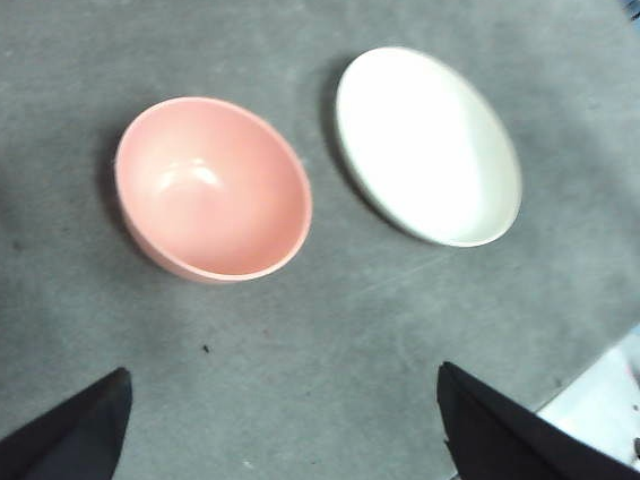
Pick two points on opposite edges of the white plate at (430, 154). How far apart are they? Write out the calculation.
Real size ≈ 20.3 cm
Edges: (347, 69), (507, 229)
Size in pixels = √((507 − 347)² + (229 − 69)²) = 226 px
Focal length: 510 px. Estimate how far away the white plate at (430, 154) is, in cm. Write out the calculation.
Distance from the camera = focal length × real size / size in pixels = 510 × 20.3 / 226 = 45.8 cm
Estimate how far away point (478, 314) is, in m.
0.443
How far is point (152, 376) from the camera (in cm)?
30.3
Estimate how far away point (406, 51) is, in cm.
48.8
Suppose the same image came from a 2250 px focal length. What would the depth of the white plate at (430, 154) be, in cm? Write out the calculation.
Distance from the camera = focal length × real size / size in pixels = 2250 × 20.3 / 226 = 202.1 cm
